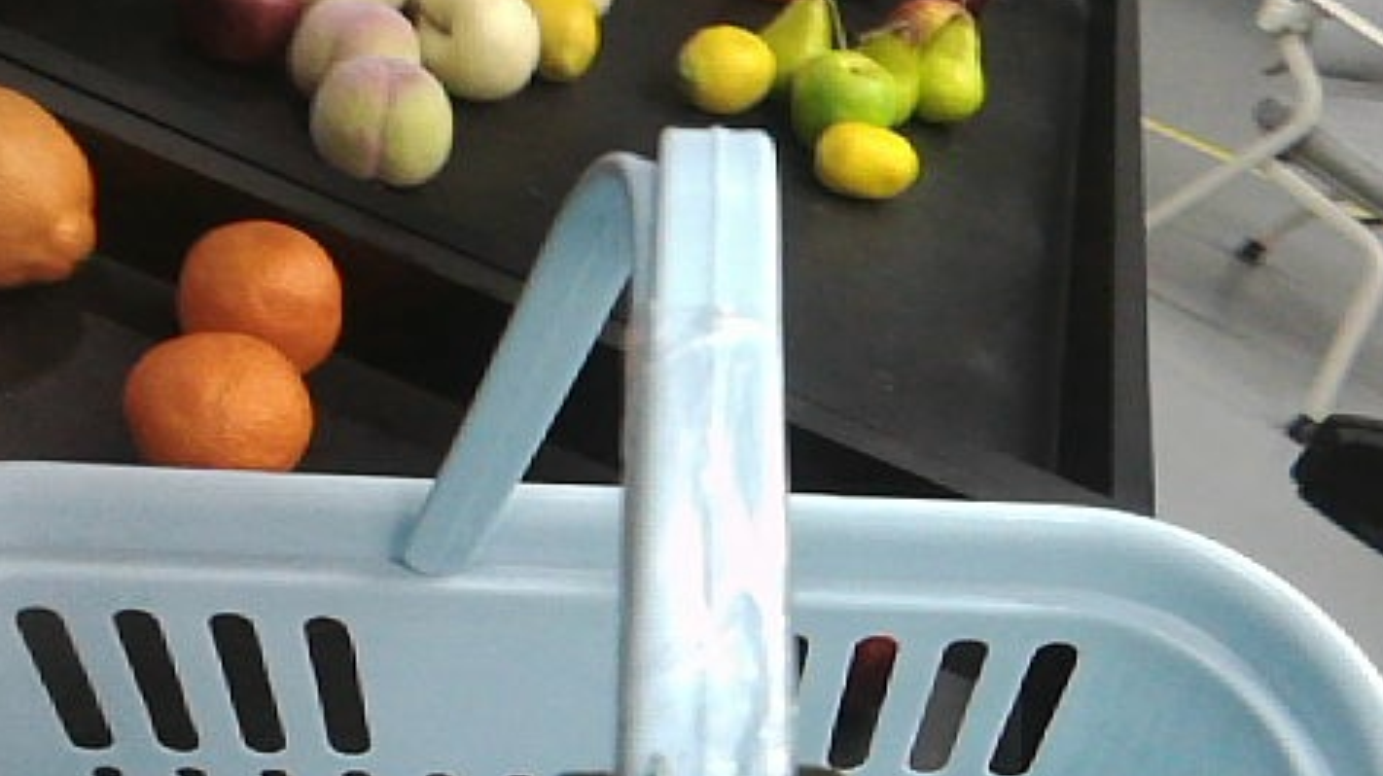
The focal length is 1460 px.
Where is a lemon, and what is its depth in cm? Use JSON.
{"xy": [725, 59], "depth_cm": 105.9}
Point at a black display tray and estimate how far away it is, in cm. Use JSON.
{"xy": [967, 319], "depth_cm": 97.6}
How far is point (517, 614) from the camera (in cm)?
26.0
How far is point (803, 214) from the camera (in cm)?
101.1
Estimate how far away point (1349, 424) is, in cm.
38.6
